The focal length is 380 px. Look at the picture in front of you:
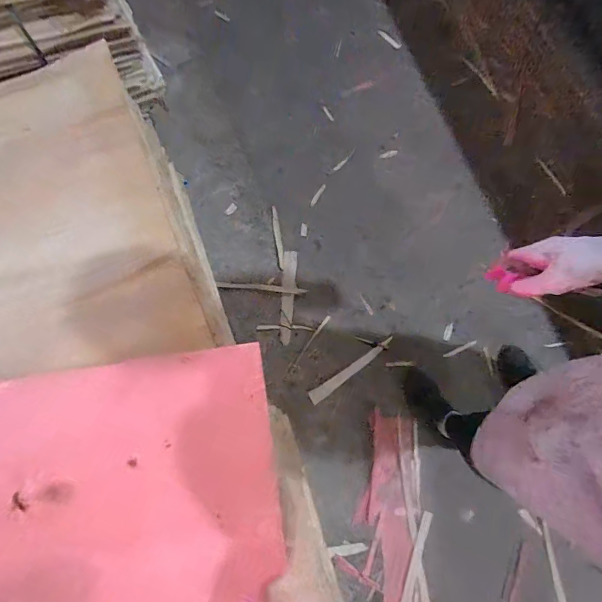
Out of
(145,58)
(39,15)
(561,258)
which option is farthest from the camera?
(145,58)

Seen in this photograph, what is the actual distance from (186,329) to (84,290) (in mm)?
204

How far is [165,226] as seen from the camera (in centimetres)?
77.0

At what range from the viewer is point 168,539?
637mm

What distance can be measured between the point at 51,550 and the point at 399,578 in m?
1.019

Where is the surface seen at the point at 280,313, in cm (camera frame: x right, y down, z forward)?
(-7.3, 4.4, 134.4)

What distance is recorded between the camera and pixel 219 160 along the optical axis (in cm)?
147.7

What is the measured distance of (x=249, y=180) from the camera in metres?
1.497

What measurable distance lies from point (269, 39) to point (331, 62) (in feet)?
1.007

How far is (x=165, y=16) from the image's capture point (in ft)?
6.333

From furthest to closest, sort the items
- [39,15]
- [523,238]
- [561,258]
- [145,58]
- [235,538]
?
[523,238]
[145,58]
[39,15]
[235,538]
[561,258]

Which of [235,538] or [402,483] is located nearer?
[235,538]

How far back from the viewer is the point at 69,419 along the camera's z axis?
2.267 feet

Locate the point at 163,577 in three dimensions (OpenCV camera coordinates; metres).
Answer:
(-0.224, 0.451, 0.620)

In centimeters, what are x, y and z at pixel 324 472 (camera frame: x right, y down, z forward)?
(7.7, 55.7, 123.7)

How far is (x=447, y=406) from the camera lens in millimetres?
1261

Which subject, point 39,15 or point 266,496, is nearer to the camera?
point 266,496

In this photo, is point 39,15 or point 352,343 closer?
point 39,15

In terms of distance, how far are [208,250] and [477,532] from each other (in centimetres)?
130.5

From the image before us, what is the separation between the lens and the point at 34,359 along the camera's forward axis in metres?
0.736

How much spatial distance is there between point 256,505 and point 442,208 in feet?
4.402

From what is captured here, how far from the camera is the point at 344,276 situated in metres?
1.382
